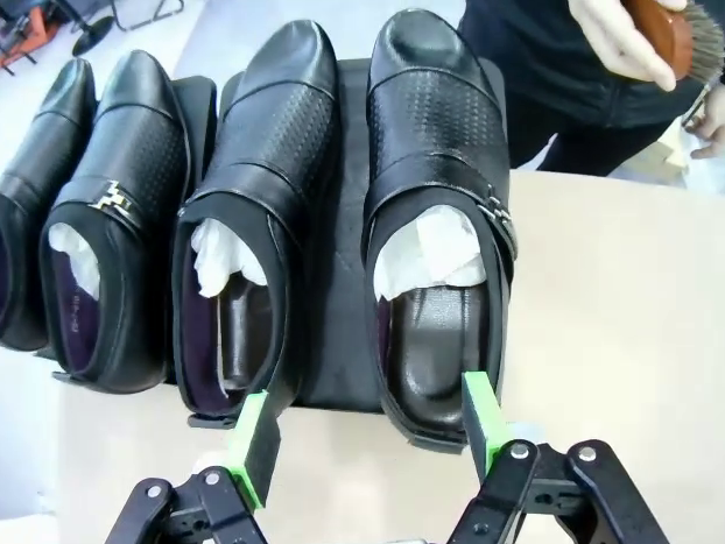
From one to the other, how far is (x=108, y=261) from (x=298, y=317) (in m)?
0.124

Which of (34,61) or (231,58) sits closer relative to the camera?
(231,58)

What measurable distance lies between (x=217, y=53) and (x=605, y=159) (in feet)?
5.822

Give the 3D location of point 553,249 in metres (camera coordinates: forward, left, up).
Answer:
(0.345, -0.166, 0.020)

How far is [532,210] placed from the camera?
35.8cm

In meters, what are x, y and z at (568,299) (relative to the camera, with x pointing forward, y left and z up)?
(0.331, -0.175, -0.023)

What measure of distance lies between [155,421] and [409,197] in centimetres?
33.7

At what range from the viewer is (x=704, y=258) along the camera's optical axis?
31.5 cm

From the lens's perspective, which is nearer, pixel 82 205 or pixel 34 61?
pixel 82 205

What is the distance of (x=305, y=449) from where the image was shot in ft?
1.095

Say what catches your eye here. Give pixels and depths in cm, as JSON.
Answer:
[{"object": "stand", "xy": [350, 285], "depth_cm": 28.3}]

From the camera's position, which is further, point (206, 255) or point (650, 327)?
point (650, 327)

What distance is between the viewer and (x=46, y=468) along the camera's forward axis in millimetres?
1304

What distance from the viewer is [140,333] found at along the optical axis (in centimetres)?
24.7

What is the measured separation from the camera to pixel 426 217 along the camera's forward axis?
0.584 ft

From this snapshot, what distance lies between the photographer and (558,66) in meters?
0.410

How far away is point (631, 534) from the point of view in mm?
61

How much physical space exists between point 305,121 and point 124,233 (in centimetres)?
13.2
